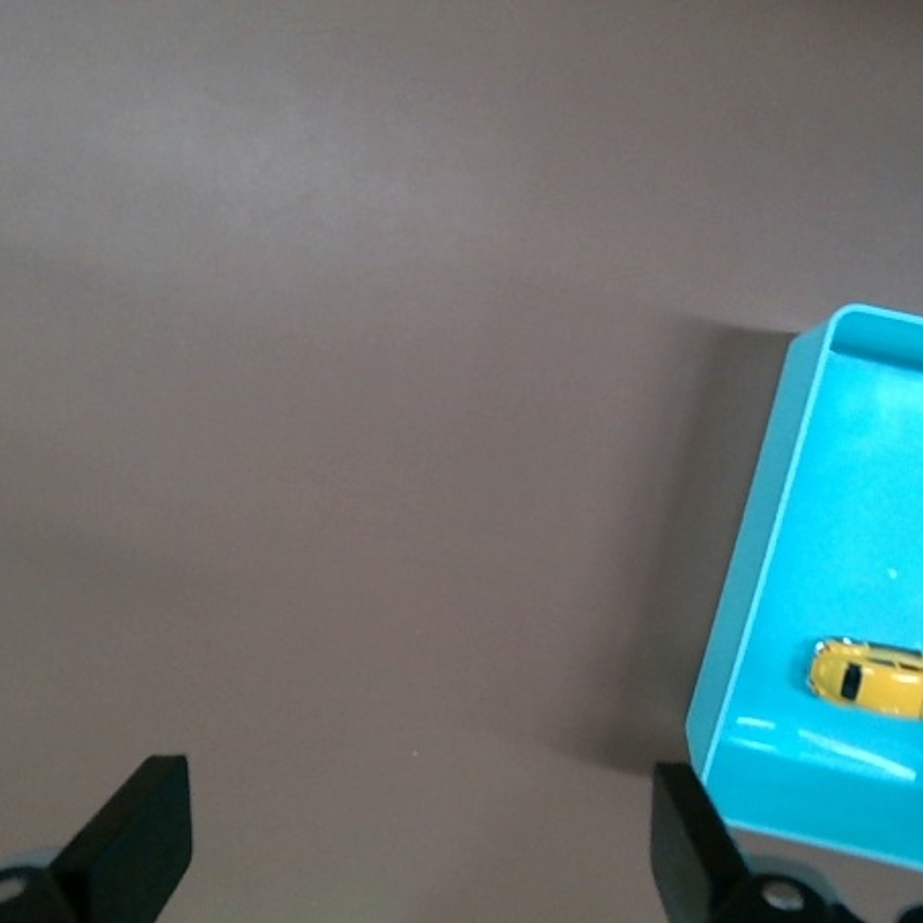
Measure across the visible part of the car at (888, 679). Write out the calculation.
True span ≈ 4.7 cm
Edge pixels: (882, 715), (894, 646)
Span in the image = √((894 − 882)² + (715 − 646)²) = 70 px
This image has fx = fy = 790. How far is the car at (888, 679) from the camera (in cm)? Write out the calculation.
Depth = focal length × true span ÷ span in the image = 790 × 4.7 ÷ 70 = 53.0 cm
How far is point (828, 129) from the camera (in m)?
0.516
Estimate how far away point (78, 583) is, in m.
0.602
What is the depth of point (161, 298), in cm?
56.7
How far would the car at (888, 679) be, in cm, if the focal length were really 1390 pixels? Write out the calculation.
Depth = focal length × true span ÷ span in the image = 1390 × 4.7 ÷ 70 = 93.3 cm
